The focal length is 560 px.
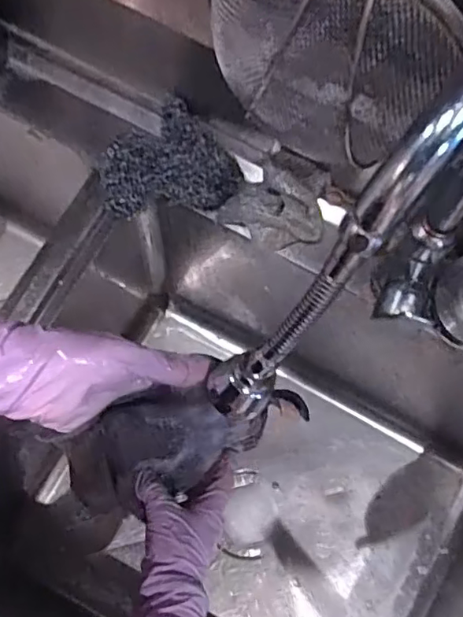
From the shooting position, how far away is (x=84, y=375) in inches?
13.46

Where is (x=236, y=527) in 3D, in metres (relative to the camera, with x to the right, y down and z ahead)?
(0.006, 0.292, 0.685)

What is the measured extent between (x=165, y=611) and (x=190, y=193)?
1.243ft

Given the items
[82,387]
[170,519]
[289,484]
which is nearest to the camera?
[82,387]

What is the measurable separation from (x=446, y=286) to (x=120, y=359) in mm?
330

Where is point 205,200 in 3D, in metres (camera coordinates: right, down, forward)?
(-0.027, -0.088, 0.572)

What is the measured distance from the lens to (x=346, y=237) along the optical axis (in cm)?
27.8

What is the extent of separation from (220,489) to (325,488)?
11.67 inches

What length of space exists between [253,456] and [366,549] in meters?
0.191

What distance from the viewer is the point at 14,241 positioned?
825 mm

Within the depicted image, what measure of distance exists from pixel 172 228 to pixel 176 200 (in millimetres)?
87

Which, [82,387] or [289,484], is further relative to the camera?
[289,484]

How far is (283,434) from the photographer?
747 millimetres

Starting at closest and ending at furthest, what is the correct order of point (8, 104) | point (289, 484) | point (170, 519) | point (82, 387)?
point (82, 387)
point (170, 519)
point (8, 104)
point (289, 484)

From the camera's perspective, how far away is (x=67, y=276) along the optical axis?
54.6 centimetres

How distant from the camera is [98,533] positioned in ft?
2.201

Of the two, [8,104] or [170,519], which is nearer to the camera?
[170,519]

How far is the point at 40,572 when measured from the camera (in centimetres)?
62.9

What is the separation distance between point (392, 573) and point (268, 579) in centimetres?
16.0

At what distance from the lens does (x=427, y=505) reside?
70.3 cm

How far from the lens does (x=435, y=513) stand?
698 mm

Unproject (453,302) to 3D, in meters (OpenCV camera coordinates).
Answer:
(0.200, 0.005, 0.538)
